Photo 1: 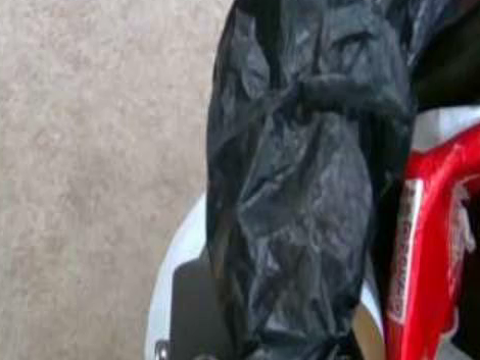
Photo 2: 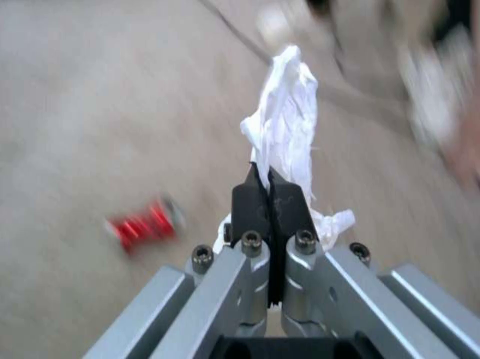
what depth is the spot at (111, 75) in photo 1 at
20.8 inches
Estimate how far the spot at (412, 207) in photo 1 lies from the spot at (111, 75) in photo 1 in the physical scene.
16.1 inches
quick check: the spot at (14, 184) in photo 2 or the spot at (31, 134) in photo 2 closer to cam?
the spot at (14, 184) in photo 2
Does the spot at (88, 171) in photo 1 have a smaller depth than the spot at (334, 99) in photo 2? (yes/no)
yes
